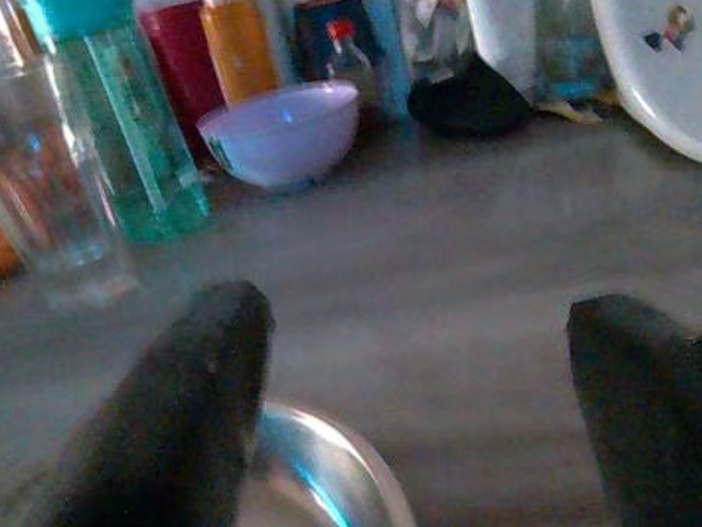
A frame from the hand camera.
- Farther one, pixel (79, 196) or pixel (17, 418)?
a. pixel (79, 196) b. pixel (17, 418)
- a
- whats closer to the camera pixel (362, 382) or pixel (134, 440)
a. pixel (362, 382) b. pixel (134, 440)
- b
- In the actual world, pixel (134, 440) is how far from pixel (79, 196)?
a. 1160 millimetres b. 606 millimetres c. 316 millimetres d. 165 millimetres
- c
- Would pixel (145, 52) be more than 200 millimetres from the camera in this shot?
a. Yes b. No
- a
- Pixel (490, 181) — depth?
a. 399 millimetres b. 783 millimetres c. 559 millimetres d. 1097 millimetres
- a
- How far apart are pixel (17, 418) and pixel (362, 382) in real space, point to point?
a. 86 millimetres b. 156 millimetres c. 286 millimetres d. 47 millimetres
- b
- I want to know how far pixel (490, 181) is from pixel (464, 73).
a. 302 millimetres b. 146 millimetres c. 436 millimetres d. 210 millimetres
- b
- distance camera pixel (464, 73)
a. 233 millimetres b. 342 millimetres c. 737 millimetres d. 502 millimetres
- d
